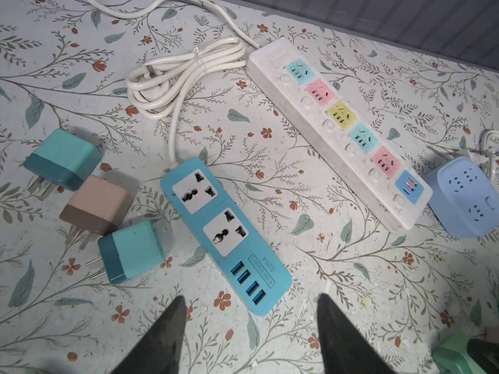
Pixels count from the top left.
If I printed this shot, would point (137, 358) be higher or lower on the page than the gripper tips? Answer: lower
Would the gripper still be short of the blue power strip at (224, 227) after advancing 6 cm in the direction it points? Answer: yes
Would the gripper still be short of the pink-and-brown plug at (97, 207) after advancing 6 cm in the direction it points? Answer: yes
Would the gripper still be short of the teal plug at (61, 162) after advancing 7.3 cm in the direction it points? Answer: yes
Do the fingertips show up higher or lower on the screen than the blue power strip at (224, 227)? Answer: lower
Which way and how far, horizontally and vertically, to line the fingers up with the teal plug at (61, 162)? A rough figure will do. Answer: 18 cm left, then 2 cm up
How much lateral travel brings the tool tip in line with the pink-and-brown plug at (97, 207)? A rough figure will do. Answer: 14 cm left
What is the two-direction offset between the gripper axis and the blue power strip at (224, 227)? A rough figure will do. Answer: 3 cm left, then 4 cm down
